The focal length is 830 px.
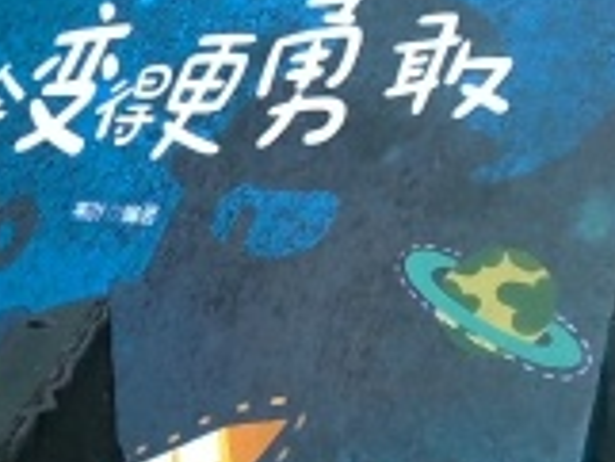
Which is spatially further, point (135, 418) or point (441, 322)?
point (135, 418)

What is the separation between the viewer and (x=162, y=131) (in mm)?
174

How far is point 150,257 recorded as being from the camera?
0.156 meters

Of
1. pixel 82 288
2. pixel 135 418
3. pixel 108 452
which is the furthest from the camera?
pixel 82 288

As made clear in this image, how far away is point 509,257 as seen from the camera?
108mm

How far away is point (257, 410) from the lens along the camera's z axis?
4.54 inches

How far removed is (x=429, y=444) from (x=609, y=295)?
1.07 inches

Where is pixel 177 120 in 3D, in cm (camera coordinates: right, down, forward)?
(-2.7, -2.3, 17.4)

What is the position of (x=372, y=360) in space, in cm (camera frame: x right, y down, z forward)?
(0.9, 1.7, 11.0)

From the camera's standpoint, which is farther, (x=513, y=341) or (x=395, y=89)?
(x=395, y=89)

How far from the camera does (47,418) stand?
74mm

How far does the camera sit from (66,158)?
7.22 inches

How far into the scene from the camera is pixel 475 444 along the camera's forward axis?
9.4 cm

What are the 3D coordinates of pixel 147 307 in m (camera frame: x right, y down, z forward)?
(-0.029, 0.014, 0.147)

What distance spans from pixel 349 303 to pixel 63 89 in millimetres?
109

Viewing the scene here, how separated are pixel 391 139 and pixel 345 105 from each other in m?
0.017

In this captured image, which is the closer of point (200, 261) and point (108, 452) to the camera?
point (108, 452)

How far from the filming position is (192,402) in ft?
0.408

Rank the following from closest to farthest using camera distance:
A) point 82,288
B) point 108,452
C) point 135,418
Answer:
point 108,452
point 135,418
point 82,288

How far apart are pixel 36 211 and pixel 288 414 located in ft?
0.302

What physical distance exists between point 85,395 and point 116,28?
0.134 m

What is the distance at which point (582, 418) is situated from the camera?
9.1cm

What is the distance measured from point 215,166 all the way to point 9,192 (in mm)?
55
